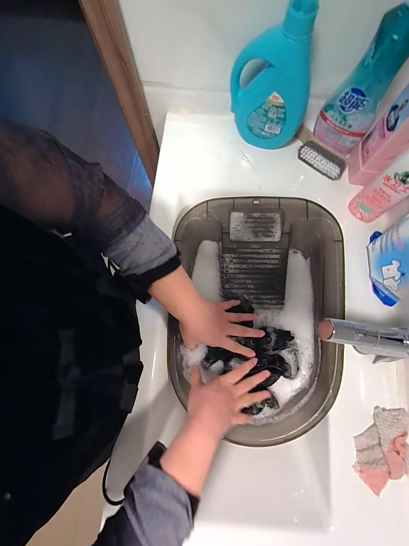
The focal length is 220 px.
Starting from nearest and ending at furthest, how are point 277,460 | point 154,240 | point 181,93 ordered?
point 154,240 < point 277,460 < point 181,93

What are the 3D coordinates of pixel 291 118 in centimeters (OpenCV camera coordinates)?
(17.5, -30.6, 45.3)

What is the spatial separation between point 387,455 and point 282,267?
0.355m

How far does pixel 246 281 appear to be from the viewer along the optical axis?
1.532 feet

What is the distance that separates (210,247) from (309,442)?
47.7cm

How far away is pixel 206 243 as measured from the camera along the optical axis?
52.8 centimetres

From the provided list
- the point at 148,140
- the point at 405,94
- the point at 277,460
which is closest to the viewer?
the point at 405,94

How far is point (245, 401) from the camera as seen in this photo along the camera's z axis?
1.266 ft

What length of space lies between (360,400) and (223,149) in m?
0.590

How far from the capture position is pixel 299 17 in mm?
328

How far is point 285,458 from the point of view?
0.427 meters

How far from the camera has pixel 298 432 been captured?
37.1 cm

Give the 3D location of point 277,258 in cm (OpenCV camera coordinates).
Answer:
(15.1, -2.8, 45.0)

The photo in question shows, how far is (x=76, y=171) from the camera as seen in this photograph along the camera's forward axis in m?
0.242

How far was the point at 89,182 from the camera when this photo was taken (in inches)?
9.89

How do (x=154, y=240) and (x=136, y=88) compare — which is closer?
(x=154, y=240)

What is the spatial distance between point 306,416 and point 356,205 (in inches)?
16.99

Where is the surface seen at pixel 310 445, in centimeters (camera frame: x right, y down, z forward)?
(22.6, 36.6, 43.6)

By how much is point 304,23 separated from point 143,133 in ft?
1.278

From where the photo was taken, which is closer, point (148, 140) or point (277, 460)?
point (277, 460)

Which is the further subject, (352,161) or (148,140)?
(148,140)

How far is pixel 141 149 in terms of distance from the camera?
2.043 ft

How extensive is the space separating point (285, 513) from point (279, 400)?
169 millimetres
